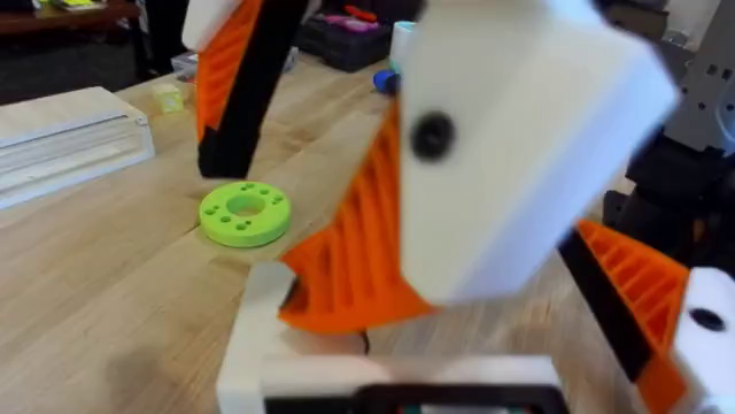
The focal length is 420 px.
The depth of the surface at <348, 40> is 31 inches.
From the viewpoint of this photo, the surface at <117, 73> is 105 inches away.
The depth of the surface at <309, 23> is 32 inches.
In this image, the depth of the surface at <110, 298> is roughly 13 inches.
